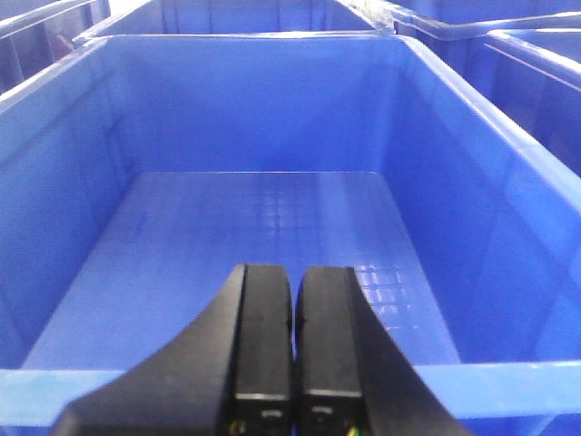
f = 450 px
Under 7 in from the camera, the spot at <44, 263>? Answer yes or no. -> No.
Find the distance between the spot at <273, 348> and the camera. (in inches) Roughly is fine. Just the number. -> 3
In this photo, does the spot at <142, 282> lie less than 20 in from the point the shot was taken from? Answer yes or no. -> Yes.
If I'm looking through this camera, how far away is the spot at <40, 222>? (in inches) Roughly is fine. Just the number. -> 13
Distance of the spot at <577, 199> from the lens? (in inches) Roughly is fine. Just the number. -> 8
Looking at this photo, what's the depth of the spot at <524, 68>? (in inches) Roughly is fine. Just the number. -> 18
How far off is the spot at <452, 144> from whoever took this picture? (in inches) Roughly is fine. Just the number. -> 13
